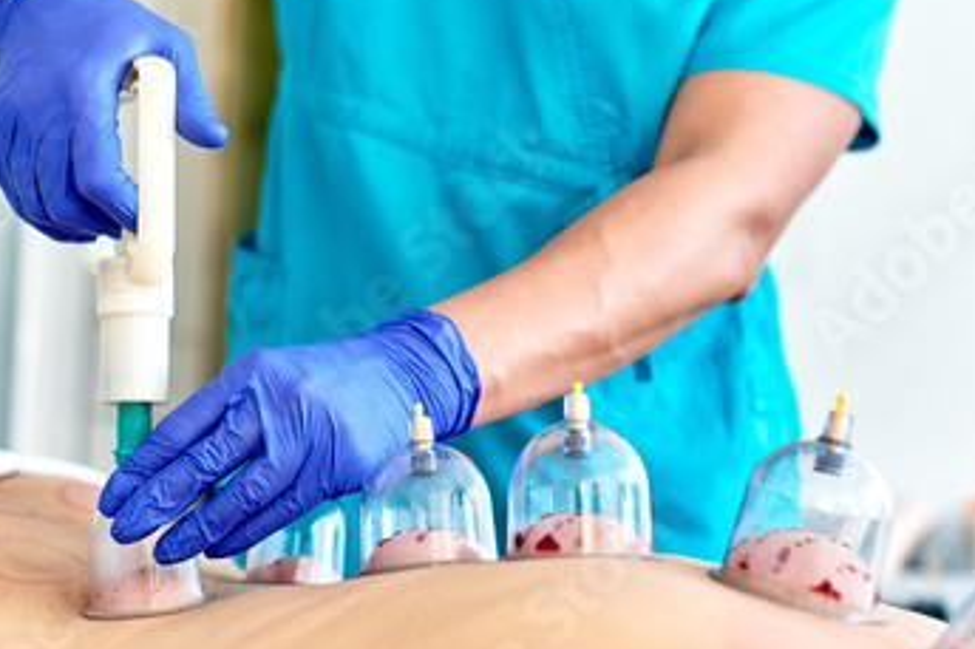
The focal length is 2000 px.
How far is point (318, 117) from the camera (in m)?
1.187
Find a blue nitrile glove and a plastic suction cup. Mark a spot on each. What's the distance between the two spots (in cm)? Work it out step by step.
Blue nitrile glove: pixel (290, 435), depth ≈ 89.7 cm
Plastic suction cup: pixel (814, 528), depth ≈ 81.8 cm
Gap in the image plane ≈ 22.2 cm
Depth gap = 89.7 - 81.8 = 7.9 cm
Distance = √(gap in the image plane² + depth gap²) = √(22.2² + 7.9²) = 23.6 cm
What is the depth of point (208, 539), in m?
0.895
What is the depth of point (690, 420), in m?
1.141
